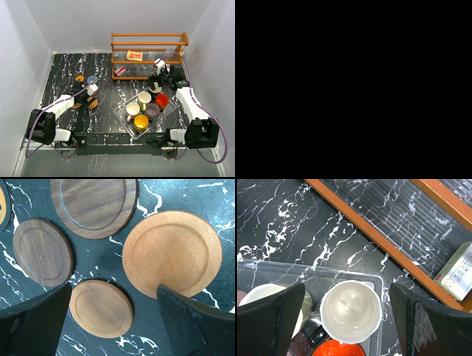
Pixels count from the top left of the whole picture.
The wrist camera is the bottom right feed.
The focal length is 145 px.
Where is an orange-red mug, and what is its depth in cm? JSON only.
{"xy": [344, 349], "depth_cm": 25.8}
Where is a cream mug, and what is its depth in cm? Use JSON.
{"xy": [264, 290], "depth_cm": 18.9}
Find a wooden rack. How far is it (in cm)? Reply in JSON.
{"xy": [384, 241], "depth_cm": 29.8}
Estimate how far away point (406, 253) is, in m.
0.323
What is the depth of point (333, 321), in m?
0.200
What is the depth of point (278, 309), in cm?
9.3
